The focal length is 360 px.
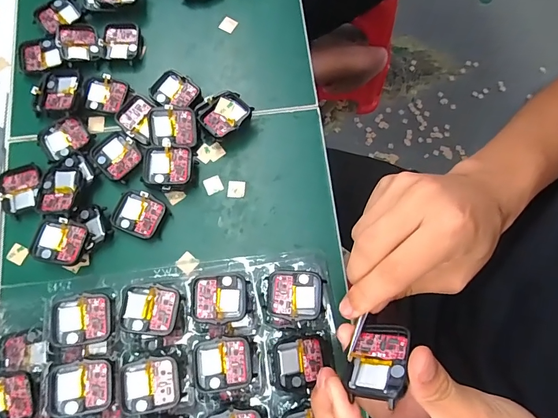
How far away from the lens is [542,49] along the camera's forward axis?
4.244 ft

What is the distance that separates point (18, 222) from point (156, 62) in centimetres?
20.0

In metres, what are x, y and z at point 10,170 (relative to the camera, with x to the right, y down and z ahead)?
(-0.244, -0.035, 0.336)

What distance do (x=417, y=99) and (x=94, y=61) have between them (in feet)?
3.518

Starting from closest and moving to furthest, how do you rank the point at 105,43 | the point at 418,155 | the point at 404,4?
the point at 105,43
the point at 418,155
the point at 404,4

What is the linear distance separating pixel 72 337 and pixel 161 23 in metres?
0.315

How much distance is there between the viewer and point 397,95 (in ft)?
3.964

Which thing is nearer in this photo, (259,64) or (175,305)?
(175,305)

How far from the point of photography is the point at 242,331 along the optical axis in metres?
0.293

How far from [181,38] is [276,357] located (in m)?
0.322

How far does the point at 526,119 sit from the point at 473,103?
100.6 cm

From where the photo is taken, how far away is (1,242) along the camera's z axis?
13.00 inches

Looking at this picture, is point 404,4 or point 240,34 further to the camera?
point 404,4

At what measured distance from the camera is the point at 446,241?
0.660 ft

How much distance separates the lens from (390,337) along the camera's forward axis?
212 millimetres

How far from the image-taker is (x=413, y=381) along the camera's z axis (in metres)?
0.184

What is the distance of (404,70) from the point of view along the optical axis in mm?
1246

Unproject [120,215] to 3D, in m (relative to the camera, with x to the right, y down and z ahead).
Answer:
(-0.141, 0.006, 0.326)

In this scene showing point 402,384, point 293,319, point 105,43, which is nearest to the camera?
point 402,384

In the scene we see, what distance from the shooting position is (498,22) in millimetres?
1327

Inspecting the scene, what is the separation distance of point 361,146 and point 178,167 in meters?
0.908

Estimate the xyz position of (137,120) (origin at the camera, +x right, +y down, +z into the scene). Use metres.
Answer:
(-0.133, -0.082, 0.347)

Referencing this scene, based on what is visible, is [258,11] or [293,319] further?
[258,11]
